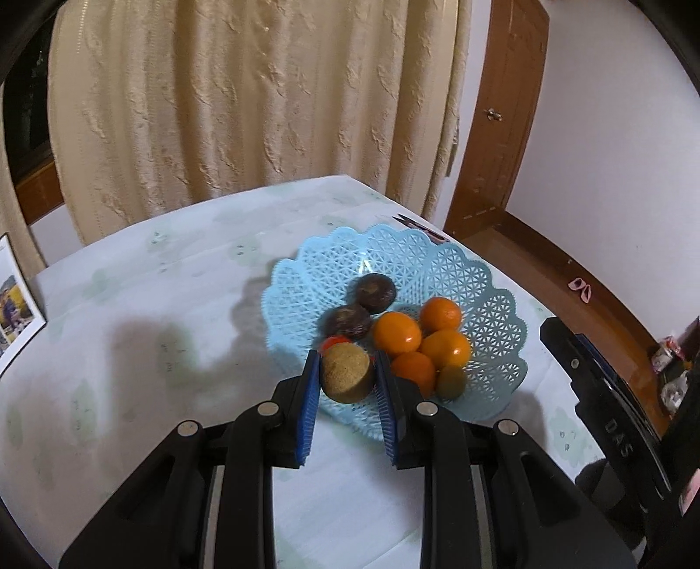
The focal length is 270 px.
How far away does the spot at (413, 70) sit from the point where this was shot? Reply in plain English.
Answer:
Somewhere near 0.627 m.
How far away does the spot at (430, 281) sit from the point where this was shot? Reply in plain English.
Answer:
Somewhere near 0.279 m.
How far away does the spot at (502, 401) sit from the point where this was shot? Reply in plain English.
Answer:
Somewhere near 0.145 m.
